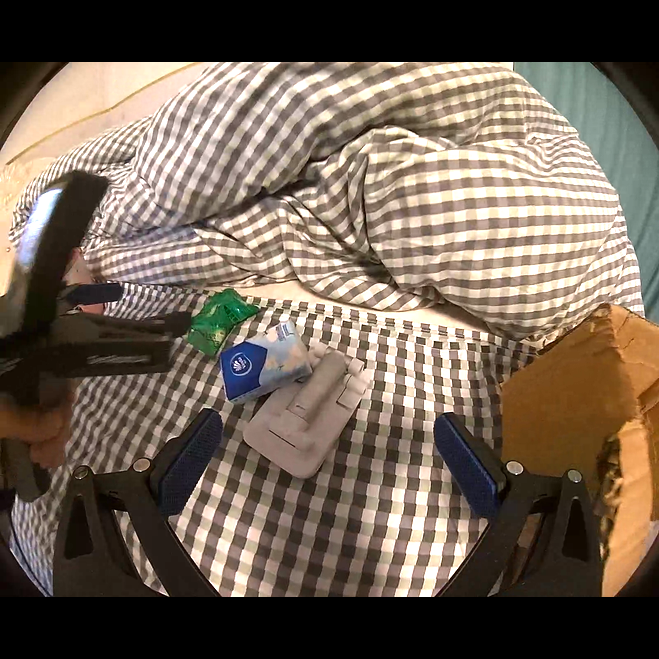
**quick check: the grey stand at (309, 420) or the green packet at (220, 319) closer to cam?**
grey stand

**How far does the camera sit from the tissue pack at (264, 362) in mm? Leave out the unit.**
197

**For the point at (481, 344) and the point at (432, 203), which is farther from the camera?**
point at (481, 344)

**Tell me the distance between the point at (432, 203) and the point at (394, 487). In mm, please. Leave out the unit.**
222

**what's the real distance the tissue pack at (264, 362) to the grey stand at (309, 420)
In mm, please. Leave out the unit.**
57

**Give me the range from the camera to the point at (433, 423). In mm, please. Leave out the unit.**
191

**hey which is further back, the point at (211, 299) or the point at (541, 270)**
point at (211, 299)

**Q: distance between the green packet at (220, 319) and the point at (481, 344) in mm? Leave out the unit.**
269

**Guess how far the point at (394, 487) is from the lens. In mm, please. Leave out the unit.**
158

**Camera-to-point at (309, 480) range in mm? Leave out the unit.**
165

